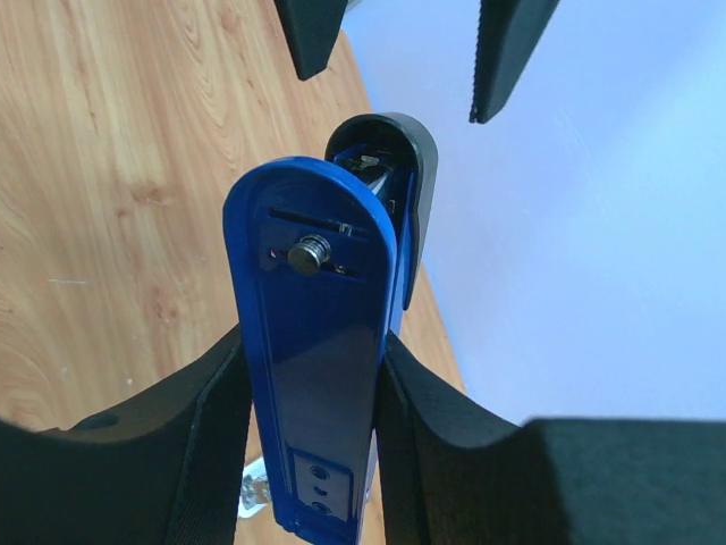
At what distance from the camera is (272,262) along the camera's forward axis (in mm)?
109

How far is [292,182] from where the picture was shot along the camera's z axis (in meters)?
0.097

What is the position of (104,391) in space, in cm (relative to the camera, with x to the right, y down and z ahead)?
(-15.4, 7.0, 28.1)

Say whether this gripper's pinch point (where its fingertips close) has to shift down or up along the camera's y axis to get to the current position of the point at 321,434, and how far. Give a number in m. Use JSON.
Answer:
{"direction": "down", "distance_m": 0.027}

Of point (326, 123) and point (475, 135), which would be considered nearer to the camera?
point (326, 123)

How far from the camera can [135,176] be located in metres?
0.350

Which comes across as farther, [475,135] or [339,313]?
[475,135]

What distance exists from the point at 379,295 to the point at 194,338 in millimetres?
272

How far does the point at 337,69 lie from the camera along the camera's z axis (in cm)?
69.2

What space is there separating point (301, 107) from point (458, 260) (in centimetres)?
29.1

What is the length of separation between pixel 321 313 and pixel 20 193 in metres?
0.261

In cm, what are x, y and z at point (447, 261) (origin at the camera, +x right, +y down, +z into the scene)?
(11.6, -1.5, 68.6)

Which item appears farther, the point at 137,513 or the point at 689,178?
the point at 689,178

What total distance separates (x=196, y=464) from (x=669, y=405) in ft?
1.999

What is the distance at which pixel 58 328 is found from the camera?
0.887 feet

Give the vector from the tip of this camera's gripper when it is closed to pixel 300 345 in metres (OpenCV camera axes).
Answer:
(-0.001, -0.001, -0.028)

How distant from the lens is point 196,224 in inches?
15.09

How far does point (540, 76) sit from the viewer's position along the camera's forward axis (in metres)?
0.617

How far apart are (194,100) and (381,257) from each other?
1.291ft

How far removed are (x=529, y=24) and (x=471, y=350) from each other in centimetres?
57.6

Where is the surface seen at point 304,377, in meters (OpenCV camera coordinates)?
(-0.015, 0.027, 0.126)

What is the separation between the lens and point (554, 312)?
2.020ft

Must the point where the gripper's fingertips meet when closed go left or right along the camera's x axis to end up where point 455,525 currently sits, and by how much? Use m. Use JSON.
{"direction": "right", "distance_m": 0.026}

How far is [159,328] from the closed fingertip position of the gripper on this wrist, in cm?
21.6

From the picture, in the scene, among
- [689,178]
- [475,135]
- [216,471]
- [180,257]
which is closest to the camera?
[216,471]

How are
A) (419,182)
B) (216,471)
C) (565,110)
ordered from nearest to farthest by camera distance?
(216,471) < (419,182) < (565,110)

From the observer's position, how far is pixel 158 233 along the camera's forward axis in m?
0.349
